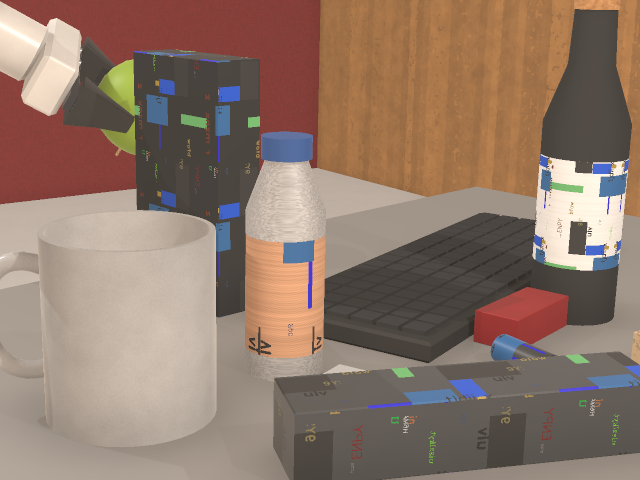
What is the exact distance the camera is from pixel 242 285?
2.415 ft

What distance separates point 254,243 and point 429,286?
7.56 inches

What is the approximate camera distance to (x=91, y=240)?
1.913ft

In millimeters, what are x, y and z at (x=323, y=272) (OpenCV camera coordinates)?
(2, 19, 618)

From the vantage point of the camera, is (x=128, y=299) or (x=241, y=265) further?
(x=241, y=265)

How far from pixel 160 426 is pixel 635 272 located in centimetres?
48.0

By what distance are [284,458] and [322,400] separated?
3.6 cm

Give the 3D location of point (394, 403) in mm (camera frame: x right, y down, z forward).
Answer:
(35, 77, 493)

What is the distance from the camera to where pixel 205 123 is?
703 mm

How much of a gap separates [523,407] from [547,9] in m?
3.337

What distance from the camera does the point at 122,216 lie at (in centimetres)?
58.8

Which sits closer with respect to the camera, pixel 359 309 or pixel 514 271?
pixel 359 309

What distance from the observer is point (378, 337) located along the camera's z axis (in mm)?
665

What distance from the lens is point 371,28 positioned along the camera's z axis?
4.419m

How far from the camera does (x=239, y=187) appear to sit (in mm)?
717

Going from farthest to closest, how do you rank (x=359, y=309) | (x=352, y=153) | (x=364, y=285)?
(x=352, y=153) > (x=364, y=285) > (x=359, y=309)

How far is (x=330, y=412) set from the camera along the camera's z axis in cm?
48.4
